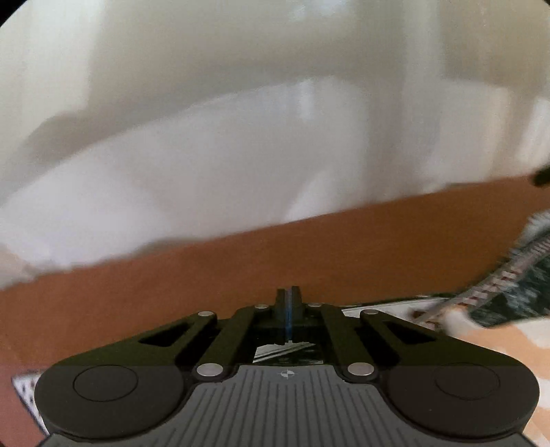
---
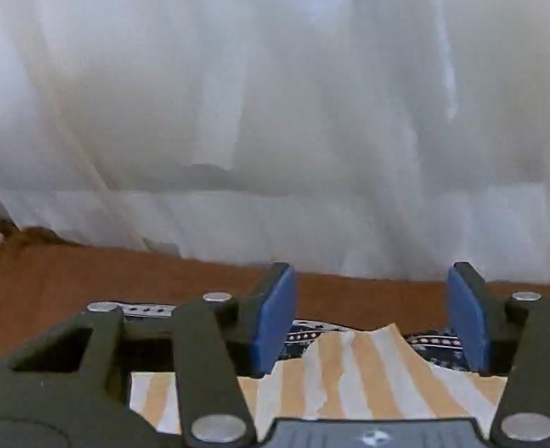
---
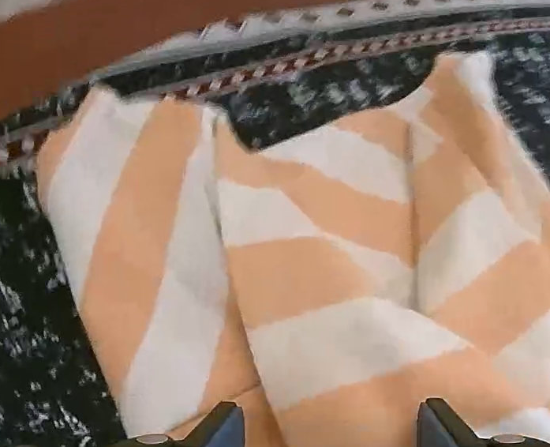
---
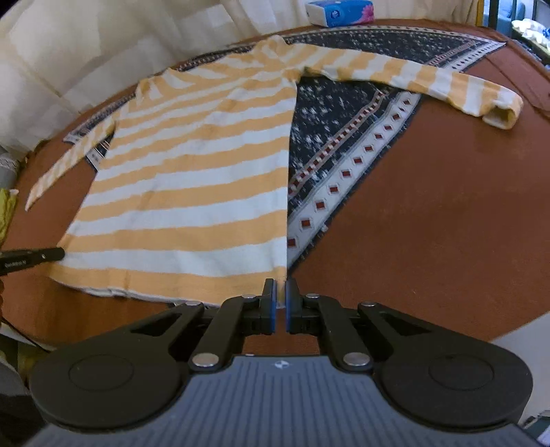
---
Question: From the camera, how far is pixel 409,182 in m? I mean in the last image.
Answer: Estimated at 0.207 metres.

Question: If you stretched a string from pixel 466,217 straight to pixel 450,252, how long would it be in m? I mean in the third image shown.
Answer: approx 0.018 metres

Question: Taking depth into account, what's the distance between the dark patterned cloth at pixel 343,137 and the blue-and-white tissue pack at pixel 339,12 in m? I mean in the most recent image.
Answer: The distance is about 0.393 metres.

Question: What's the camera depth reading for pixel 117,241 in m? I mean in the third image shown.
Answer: Its depth is about 0.187 metres.

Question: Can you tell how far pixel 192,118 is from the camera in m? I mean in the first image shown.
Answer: Somewhere near 0.129 metres.

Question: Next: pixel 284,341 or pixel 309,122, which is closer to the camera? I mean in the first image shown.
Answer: Going with pixel 284,341.

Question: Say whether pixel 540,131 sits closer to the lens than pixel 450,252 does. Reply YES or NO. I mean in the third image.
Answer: NO

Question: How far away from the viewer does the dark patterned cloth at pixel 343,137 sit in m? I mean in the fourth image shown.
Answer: 0.249 metres or so.

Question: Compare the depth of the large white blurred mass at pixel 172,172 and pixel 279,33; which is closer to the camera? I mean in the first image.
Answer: The closer one is pixel 279,33.

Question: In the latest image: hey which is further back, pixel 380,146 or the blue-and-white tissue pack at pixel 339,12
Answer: The blue-and-white tissue pack at pixel 339,12, it's more distant.

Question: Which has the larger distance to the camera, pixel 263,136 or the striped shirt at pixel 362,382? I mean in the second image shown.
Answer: Pixel 263,136 is further.

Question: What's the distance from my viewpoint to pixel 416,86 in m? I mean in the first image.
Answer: Looks like 0.135 metres.

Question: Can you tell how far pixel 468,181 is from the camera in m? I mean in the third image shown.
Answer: It's roughly 0.222 metres from the lens.

